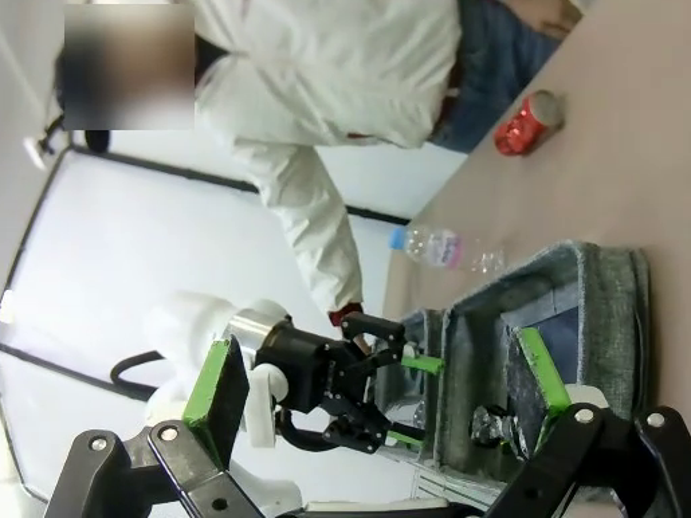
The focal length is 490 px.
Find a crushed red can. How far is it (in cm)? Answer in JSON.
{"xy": [538, 118], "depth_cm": 58.4}
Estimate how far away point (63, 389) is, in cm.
140.6
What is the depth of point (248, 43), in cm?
81.0
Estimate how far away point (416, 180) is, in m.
2.011
